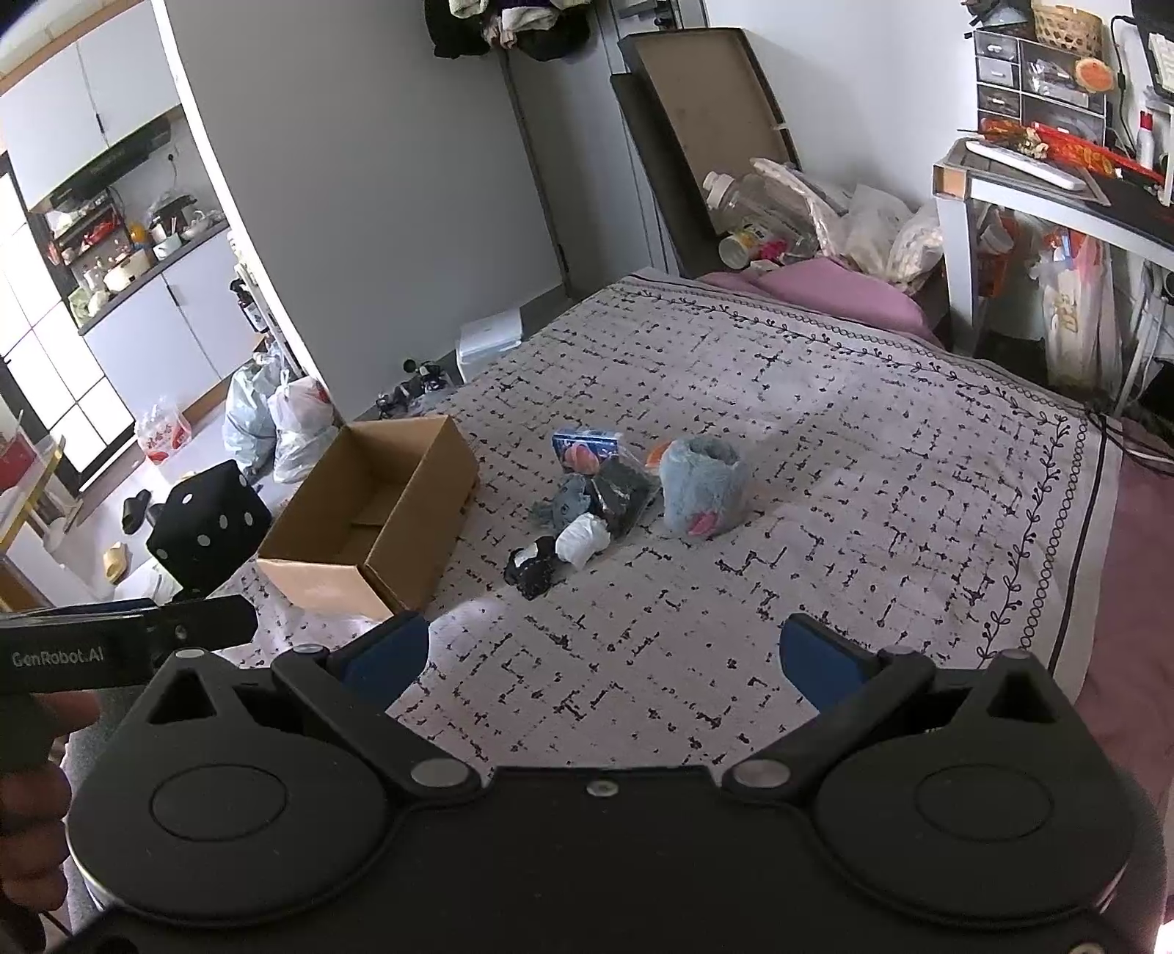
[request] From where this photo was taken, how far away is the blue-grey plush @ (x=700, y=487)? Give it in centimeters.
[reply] The blue-grey plush @ (x=700, y=487) sits about 41.7 cm away.
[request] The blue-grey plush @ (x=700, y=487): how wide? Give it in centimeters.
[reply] Approximately 7.2 cm.
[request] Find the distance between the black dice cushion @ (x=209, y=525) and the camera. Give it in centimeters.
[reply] Maybe 110.9 cm.
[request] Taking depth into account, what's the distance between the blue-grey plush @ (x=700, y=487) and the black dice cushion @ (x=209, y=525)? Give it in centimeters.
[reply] Close to 126.7 cm.
